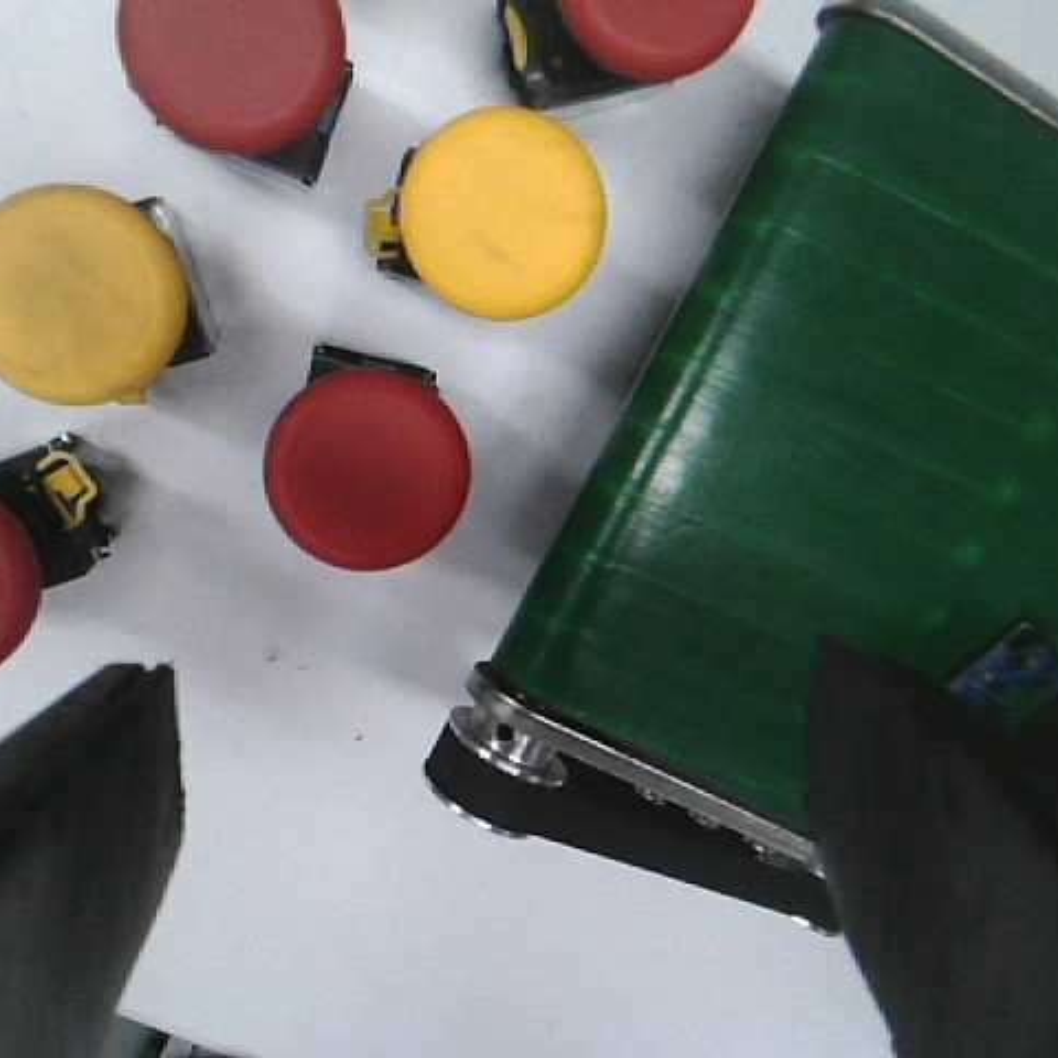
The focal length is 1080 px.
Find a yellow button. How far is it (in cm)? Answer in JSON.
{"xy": [73, 287], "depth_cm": 18.9}
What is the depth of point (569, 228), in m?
0.20
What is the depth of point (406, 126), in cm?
26.4
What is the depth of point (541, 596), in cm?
22.4
